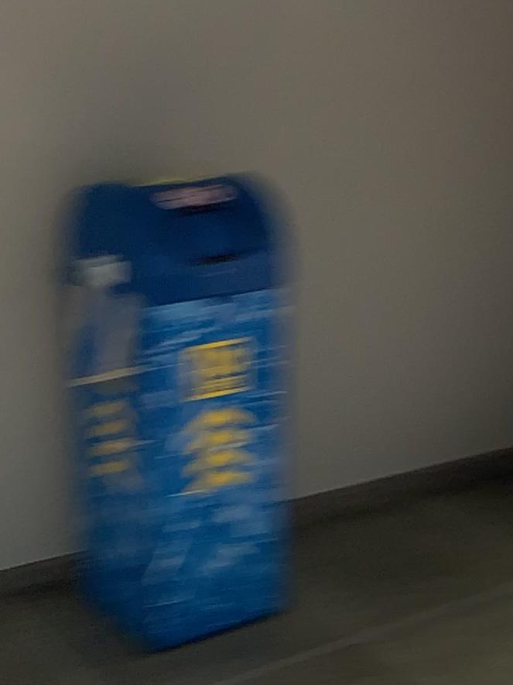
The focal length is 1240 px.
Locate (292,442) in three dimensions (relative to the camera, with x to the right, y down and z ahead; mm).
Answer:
(107, 292, 3620)

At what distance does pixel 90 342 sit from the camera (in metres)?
2.95

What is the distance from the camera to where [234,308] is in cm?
278

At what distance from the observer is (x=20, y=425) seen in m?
3.14

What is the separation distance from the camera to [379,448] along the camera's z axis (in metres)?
3.79

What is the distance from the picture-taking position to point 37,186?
119 inches

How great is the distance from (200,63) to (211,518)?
1.14 metres

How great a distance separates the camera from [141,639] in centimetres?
291

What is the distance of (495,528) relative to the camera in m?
3.59

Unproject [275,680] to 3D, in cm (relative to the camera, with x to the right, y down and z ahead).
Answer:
(4, 77, 276)

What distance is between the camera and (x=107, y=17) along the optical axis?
302 cm

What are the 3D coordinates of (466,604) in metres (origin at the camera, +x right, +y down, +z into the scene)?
(0.54, 0.67, 3.12)

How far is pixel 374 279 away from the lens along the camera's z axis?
11.9 ft
